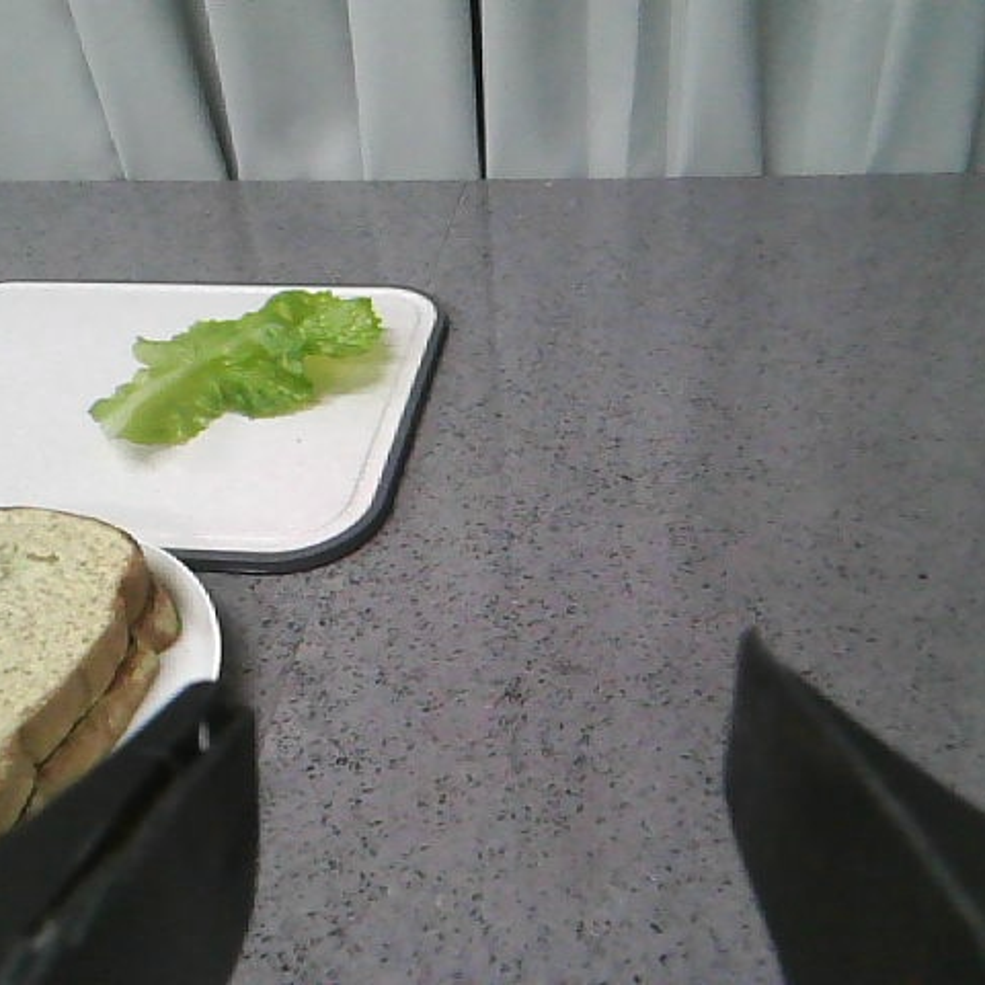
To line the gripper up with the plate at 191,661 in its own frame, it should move 4.1 inches to the left and 4.9 inches down.
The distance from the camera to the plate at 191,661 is 14.6 inches.
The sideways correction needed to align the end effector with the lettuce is 4.7 inches to the left.
